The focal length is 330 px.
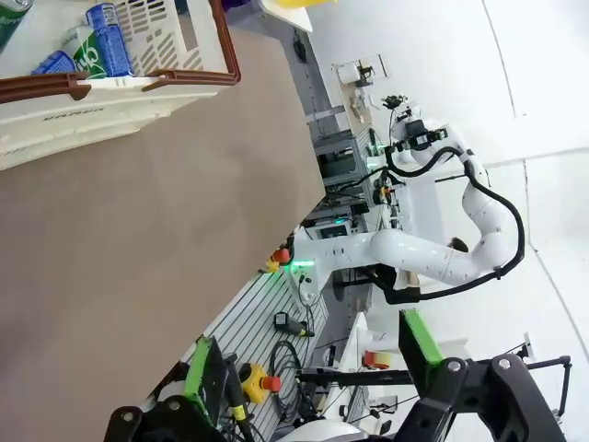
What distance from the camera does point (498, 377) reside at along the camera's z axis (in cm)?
8.7

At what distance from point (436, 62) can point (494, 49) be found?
0.699 metres

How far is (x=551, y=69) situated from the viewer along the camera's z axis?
2.473m

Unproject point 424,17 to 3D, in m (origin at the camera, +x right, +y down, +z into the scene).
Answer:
(1.474, -2.280, 2.914)

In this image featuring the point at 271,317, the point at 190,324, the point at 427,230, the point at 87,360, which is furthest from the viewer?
the point at 427,230

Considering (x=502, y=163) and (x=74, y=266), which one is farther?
(x=502, y=163)

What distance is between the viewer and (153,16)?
1.311 feet

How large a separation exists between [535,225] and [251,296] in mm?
3666

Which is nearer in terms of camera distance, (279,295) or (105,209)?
(105,209)

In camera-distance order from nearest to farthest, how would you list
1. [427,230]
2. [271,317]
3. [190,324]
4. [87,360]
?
1. [87,360]
2. [190,324]
3. [271,317]
4. [427,230]

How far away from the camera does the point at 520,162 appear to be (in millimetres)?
3025

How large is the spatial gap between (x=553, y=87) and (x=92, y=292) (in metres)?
4.102

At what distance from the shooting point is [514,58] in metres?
2.648

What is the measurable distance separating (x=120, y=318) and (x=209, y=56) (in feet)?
1.247

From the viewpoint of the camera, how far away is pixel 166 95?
323 mm

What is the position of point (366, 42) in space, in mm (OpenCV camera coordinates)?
(871, -2075, 3281)

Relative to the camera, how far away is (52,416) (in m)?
0.280

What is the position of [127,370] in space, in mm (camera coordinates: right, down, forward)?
(-234, 206, 414)

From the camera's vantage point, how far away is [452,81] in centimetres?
307.6

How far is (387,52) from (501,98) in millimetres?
1352

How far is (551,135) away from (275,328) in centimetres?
364.6

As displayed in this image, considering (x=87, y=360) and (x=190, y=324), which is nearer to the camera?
(x=87, y=360)

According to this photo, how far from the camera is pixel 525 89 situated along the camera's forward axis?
8.925 feet
